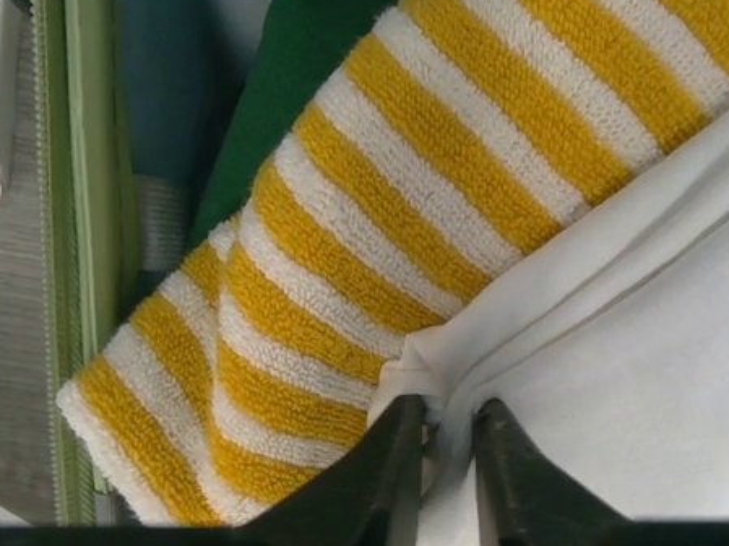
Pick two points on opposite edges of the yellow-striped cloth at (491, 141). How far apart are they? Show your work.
Real span ≈ 5.4 cm
Endpoints: (386, 12), (563, 228)
Apparent span = √((563 - 386)² + (228 - 12)²) = 279 px
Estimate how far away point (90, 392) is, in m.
0.14
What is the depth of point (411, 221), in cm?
12.7
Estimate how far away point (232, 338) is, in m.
0.14
